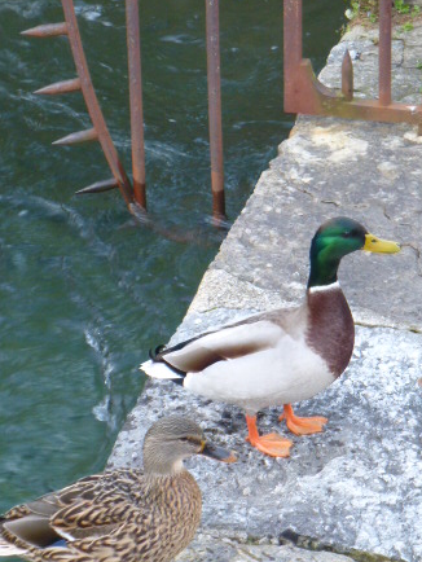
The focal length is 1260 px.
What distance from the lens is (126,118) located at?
6.91m

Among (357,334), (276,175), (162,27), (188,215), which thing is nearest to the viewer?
(357,334)

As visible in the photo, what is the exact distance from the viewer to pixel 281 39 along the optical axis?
7674 millimetres

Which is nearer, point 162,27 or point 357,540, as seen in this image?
point 357,540

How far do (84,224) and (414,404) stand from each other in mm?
2811

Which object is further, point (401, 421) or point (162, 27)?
point (162, 27)

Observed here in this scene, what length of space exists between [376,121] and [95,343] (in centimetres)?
149

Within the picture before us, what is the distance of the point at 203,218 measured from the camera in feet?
19.3

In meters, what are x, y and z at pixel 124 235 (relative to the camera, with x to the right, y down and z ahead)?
(-0.40, -0.21, 5.89)

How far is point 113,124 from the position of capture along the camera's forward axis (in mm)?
6869

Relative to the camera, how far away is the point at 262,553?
311 centimetres

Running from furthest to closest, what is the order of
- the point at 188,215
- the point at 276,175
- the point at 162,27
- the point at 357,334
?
the point at 162,27
the point at 188,215
the point at 276,175
the point at 357,334

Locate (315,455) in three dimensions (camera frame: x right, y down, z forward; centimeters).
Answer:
(29, 48, 344)

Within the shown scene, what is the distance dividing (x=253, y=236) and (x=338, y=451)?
3.86ft

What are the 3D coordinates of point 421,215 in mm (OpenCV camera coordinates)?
(754, -234, 4492)

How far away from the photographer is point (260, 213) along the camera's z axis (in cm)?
455

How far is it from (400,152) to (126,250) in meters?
1.52

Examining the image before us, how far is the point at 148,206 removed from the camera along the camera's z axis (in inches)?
237

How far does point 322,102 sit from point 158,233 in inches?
45.4

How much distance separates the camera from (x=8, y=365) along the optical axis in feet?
17.1

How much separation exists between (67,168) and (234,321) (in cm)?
313

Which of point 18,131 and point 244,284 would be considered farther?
point 18,131

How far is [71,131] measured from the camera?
681 centimetres
